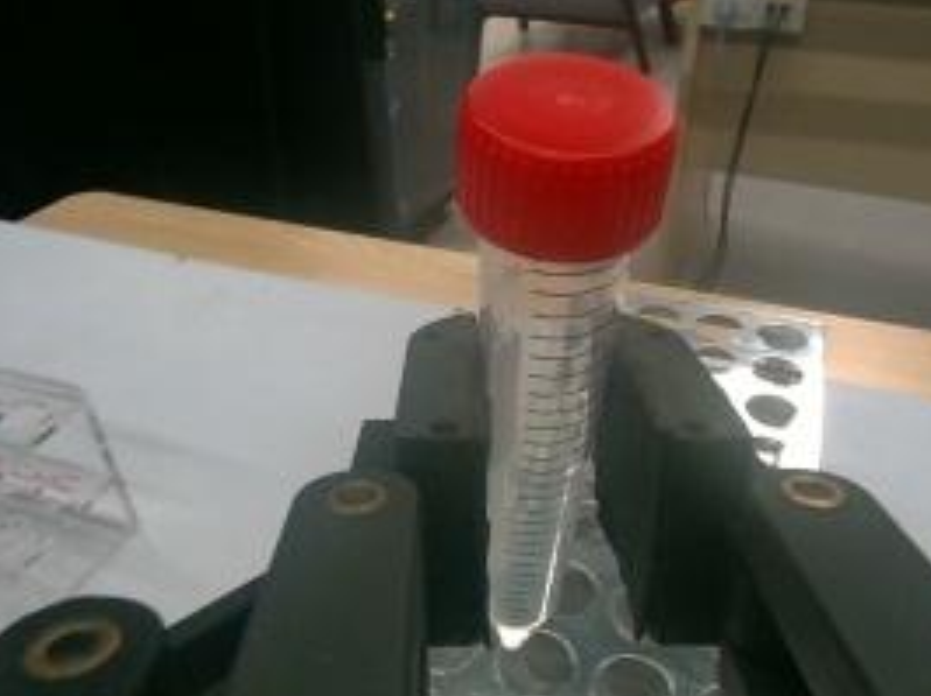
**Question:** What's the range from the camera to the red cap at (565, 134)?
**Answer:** ~6.8cm

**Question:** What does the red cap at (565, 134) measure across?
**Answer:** ~2.0cm

